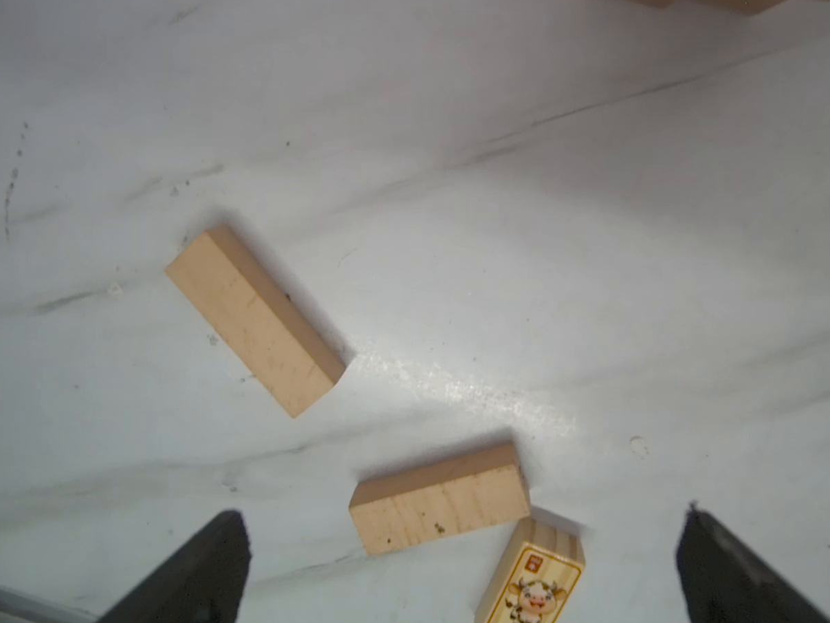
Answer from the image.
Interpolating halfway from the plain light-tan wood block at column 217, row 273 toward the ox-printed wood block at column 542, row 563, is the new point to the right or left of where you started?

Right.

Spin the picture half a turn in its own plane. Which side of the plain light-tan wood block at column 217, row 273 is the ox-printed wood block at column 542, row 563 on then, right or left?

Left.

